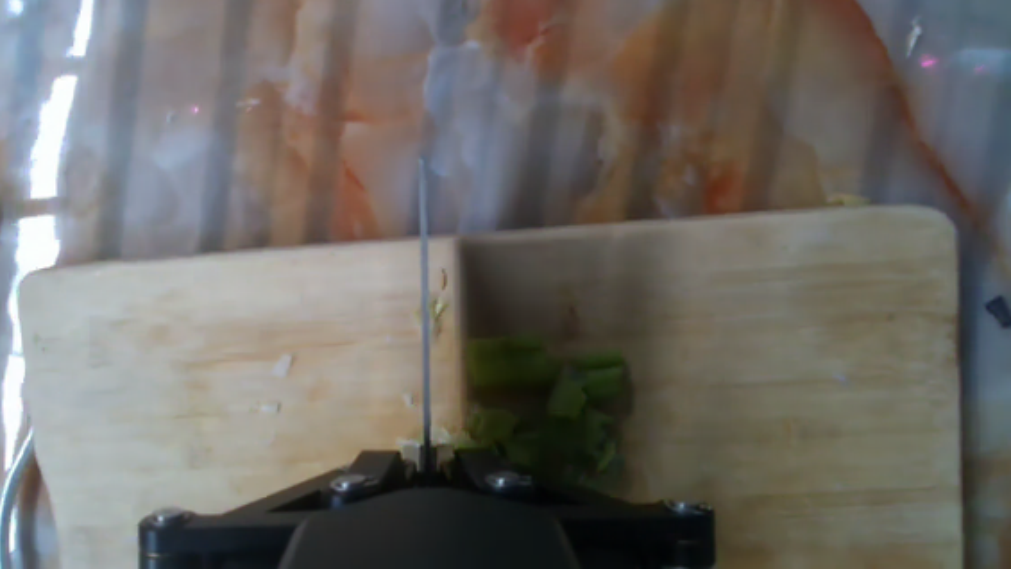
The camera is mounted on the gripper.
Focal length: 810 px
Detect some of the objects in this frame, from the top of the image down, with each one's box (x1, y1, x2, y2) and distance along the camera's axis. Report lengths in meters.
wooden cutting board: [21, 208, 963, 567]; 0.281 m
chopped green vegetable: [467, 338, 562, 390]; 0.280 m
chopped green vegetable: [571, 351, 624, 370]; 0.280 m
chopped green vegetable: [582, 367, 624, 401]; 0.278 m
chopped green vegetable: [548, 370, 587, 419]; 0.274 m
chopped green vegetable: [469, 408, 519, 446]; 0.279 m
chopped green vegetable: [583, 408, 614, 456]; 0.279 m
chopped green vegetable: [535, 417, 592, 478]; 0.281 m
chopped green vegetable: [503, 431, 540, 469]; 0.280 m

